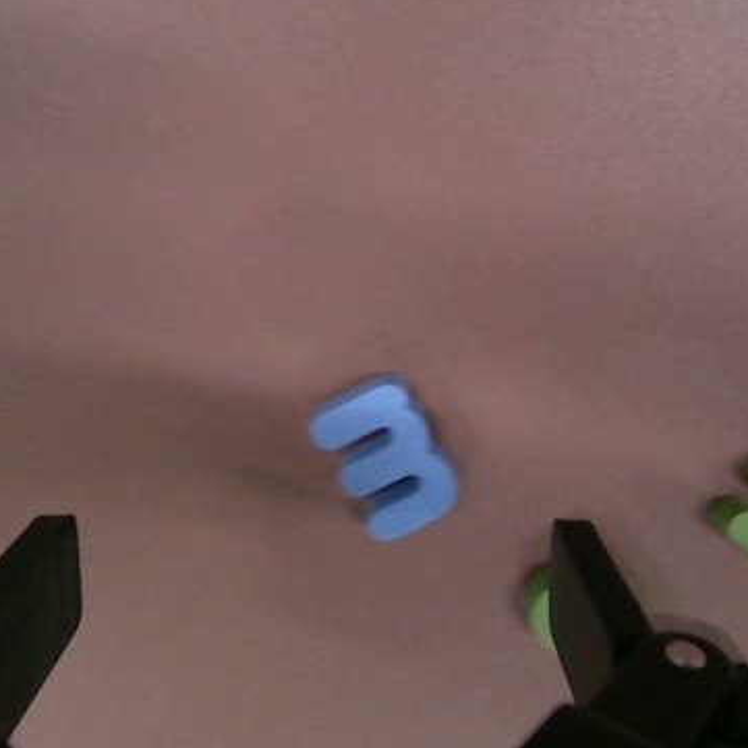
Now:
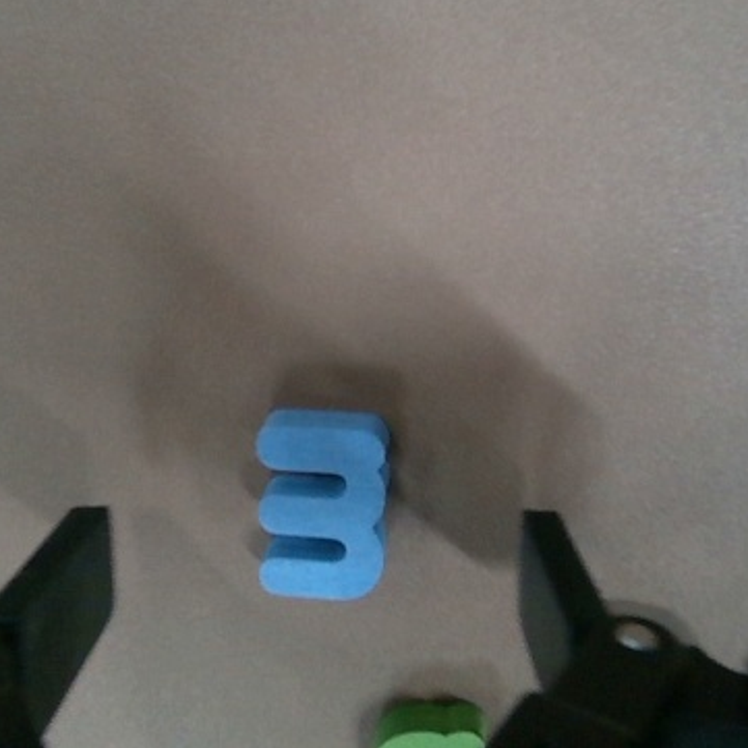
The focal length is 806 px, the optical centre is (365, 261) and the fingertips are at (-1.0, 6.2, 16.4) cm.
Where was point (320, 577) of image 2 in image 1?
[412, 509]
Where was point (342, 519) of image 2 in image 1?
[405, 458]
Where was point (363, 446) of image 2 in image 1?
[389, 398]
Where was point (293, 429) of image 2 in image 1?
[335, 411]
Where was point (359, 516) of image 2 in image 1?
[416, 449]
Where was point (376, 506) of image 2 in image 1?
[423, 435]
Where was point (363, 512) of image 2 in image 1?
[418, 445]
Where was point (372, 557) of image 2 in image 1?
[443, 473]
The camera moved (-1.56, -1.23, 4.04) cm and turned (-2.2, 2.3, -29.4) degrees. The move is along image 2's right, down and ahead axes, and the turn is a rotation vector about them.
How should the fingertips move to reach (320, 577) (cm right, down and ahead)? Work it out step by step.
Match in image 1: (412, 509)
Lens distortion: small
Corrected for the turn = (412, 509) rotated by (2.2, -2.3, 29.4) degrees = (262, 460)
Disparity in y = 460 - 577 = -117 px
Pixels from centre = 460 - 261 = 199 px
Depth = (focal length * move down - pixels from centre * move ahead) / disparity = (806 * (-1.23) - 199 * 4.04) / (-117) = (-991.38 - 803.96) / (-117) = -1795.34 / (-117) = 15.3 cm
Right of the camera = (x - centre x) * depth / focal length = (320 - 365) * 15.3 / 806 = -0.9 cm
Down from the camera = (y - centre y) * depth / focal length = (577 - 261) * 15.3 / 806 = 6.0 cm
Offset = (right, down, depth) - fingertips = (-0.9, 6.0, 15.3) - (-1.0, 6.2, 16.4) = (0.1, -0.2, -1.1) cm
Is that point where the fingertips would close? yes
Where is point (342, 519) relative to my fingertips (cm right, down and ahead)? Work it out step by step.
Match in image 1: (405, 458)
Lens distortion: small
Corrected for the turn = (405, 458) rotated by (2.2, -2.3, 29.4) degrees = (280, 413)
Disparity in y = 413 - 519 = -106 px
Pixels from centre = 413 - 261 = 152 px
Depth = (focal length * move down - pixels from centre * move ahead) / disparity = (806 * (-1.23) - 152 * 4.04) / (-106) = (-991.38 - 614.08) / (-106) = -1605.46 / (-106) = 15.1 cm
Right of the camera = (x - centre x) * depth / focal length = (342 - 365) * 15.1 / 806 = -0.4 cm
Down from the camera = (y - centre y) * depth / focal length = (519 - 261) * 15.1 / 806 = 4.8 cm
Offset = (right, down, depth) - fingertips = (-0.4, 4.8, 15.1) - (-1.0, 6.2, 16.4) = (0.6, -1.4, -1.3) cm
Is that point where the fingertips would close? maybe
